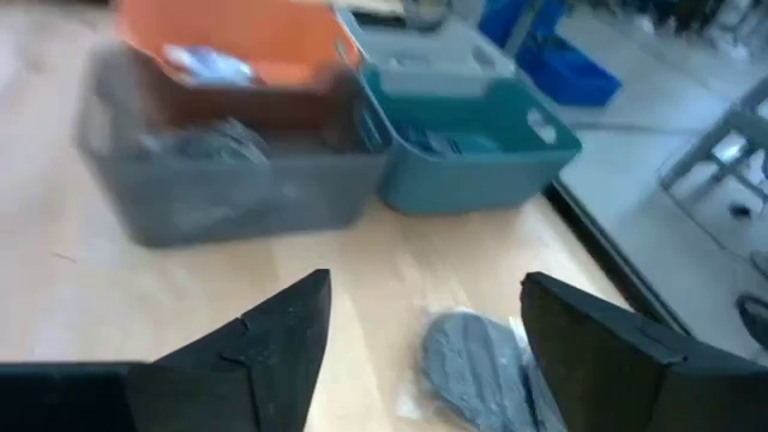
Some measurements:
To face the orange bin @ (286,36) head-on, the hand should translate 128 mm left and 95 mm up.
